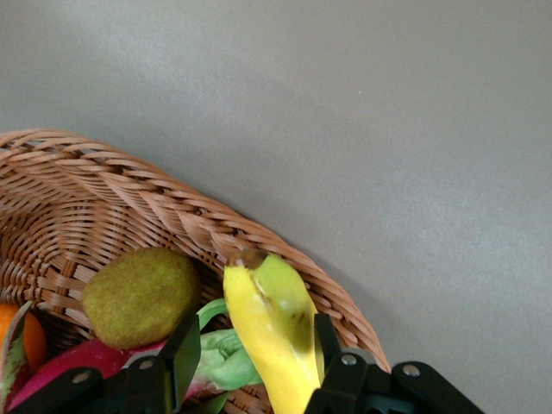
Distance from the yellow banana at (274,315) to the kiwi at (141,295) in cm?
=> Approximately 9 cm.
Camera-to-kiwi at (141,295) range in cm?
=> Approximately 19 cm.
Tell me the distance from the camera to the yellow banana at (274,315). Give it in cm.
=> Approximately 14 cm.
what depth is the point at (403,141) at
Give it in cm.
=> Approximately 22 cm.
What distance separates the point at (153,125) from the camera in cm?
=> Approximately 25 cm.
Give me the difference in range between the point at (393,110) and the point at (297,346), the first being farther. Give it in cm.
=> Approximately 8 cm.
